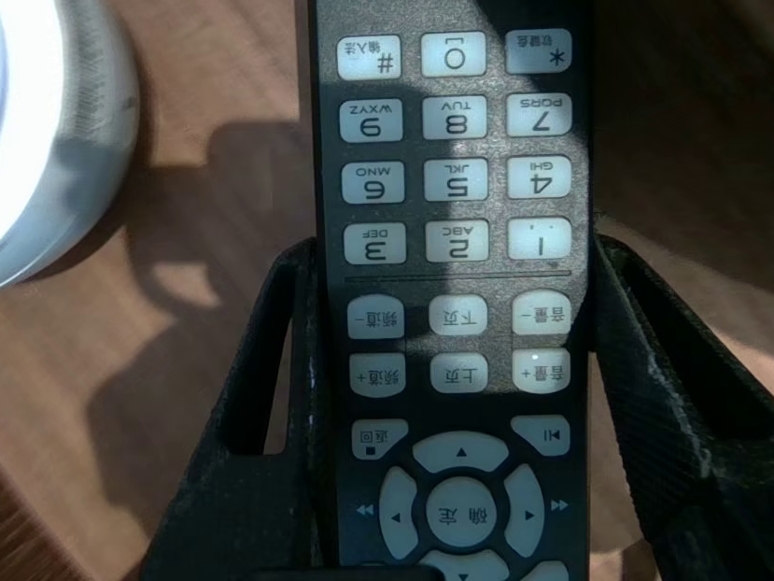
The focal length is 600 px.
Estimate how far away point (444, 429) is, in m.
0.10
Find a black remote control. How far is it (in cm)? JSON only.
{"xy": [455, 106], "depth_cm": 9.9}
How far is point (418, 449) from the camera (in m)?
0.10
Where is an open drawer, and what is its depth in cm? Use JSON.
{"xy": [199, 358], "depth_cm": 16.7}
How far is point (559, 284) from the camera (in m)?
0.10
